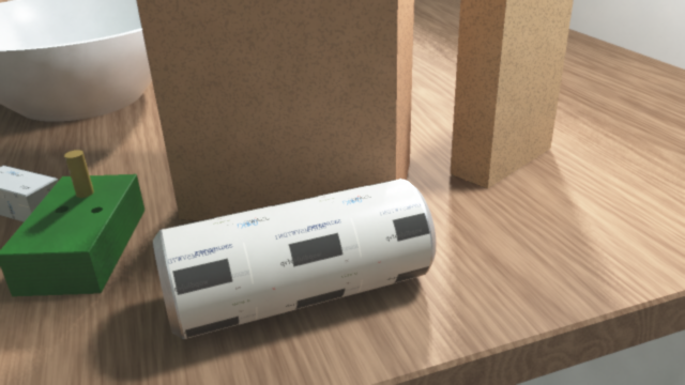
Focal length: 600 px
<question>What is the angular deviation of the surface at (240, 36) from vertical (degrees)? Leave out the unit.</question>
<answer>0</answer>
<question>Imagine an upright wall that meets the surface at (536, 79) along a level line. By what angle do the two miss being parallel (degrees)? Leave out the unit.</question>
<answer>0</answer>
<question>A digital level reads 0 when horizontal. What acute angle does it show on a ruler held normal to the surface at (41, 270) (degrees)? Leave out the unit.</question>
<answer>0</answer>
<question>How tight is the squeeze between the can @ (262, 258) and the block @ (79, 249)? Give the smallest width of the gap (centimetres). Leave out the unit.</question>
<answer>3.9</answer>
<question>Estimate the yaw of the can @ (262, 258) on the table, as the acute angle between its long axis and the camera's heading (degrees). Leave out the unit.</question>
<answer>71</answer>
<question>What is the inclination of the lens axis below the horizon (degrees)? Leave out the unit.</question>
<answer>30</answer>
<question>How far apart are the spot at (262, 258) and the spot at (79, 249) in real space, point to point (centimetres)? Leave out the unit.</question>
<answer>10.8</answer>
